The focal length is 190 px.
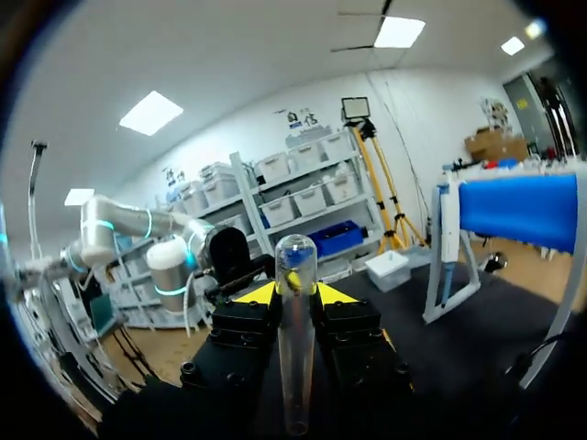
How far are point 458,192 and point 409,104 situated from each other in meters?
2.88

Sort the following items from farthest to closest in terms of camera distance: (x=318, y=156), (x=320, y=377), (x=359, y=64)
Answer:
(x=359, y=64)
(x=318, y=156)
(x=320, y=377)

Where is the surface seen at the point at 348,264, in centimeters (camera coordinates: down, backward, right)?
(51.8, -189.3, 52.8)

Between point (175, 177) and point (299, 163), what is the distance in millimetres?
1963

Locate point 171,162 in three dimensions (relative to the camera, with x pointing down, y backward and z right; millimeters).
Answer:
(-796, -2471, -1963)

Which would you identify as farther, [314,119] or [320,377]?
[314,119]

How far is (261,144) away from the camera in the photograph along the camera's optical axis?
2.35 meters

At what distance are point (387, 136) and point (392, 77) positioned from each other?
1.09 meters

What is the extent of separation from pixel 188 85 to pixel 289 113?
1.33m

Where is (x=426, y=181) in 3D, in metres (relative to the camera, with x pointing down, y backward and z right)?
(-0.450, -2.203, 1.759)

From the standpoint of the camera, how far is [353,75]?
219.8 centimetres

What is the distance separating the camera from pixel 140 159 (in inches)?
89.83

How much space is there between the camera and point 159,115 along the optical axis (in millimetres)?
1592

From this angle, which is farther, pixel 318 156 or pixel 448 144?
pixel 448 144

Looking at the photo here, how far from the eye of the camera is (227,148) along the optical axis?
2383mm

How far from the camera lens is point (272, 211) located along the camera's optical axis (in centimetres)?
178.8

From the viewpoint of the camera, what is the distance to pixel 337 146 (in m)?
1.76

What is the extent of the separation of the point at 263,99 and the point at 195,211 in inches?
67.94

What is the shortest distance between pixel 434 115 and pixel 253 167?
110.90 inches

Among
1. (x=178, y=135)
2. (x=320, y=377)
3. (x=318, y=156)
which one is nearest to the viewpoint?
(x=320, y=377)

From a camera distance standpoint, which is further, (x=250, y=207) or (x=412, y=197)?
(x=412, y=197)

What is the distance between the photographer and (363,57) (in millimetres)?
1817

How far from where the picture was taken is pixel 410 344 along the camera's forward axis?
0.26 m
